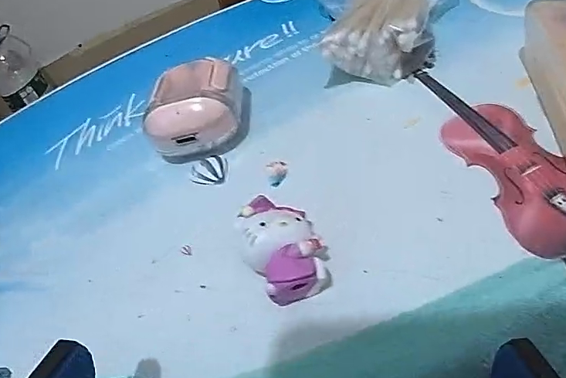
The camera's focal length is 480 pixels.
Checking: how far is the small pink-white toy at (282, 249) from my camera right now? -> approx. 13.9 cm
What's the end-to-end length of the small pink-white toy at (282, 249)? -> approx. 3.6 cm
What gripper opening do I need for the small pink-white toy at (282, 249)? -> approx. 2.2 cm
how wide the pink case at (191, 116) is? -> approx. 3.9 cm
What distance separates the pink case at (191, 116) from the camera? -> approx. 18.4 cm
